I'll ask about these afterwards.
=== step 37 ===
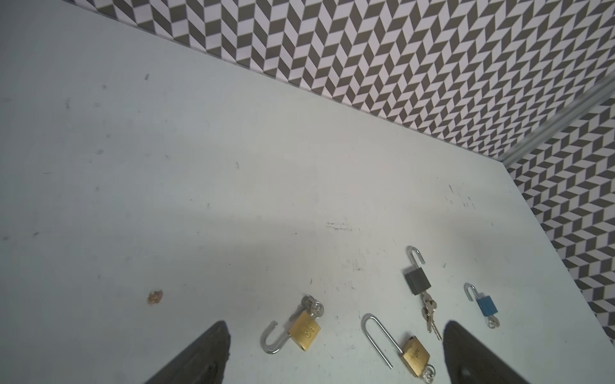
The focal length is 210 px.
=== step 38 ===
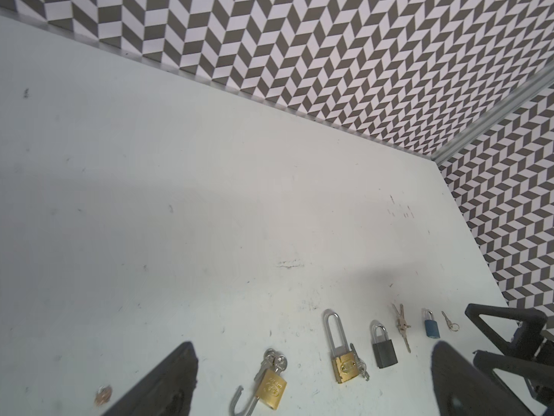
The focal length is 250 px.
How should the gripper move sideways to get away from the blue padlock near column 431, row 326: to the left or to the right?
left
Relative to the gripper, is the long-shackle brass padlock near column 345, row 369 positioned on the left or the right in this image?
right
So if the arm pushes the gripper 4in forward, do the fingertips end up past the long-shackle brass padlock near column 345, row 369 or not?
No
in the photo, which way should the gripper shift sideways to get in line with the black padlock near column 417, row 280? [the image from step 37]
right
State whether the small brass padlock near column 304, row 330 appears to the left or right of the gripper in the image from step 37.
left
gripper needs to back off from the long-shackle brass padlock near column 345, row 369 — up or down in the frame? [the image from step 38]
up
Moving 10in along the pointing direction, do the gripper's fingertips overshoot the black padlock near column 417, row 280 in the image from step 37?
Yes
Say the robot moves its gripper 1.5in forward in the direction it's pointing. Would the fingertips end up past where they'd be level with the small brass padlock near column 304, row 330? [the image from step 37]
No
